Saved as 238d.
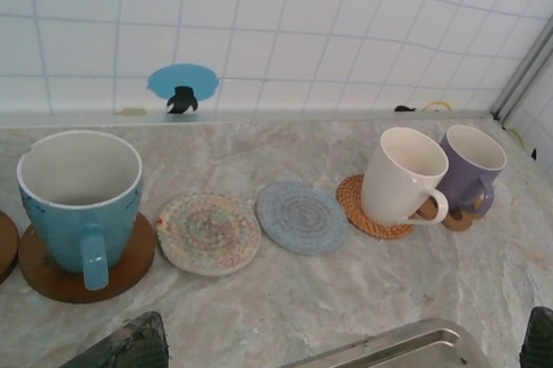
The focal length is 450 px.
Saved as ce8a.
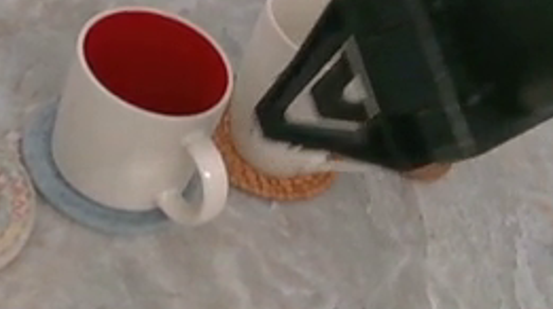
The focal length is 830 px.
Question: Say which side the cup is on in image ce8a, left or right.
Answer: Left

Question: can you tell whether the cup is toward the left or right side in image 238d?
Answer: Left

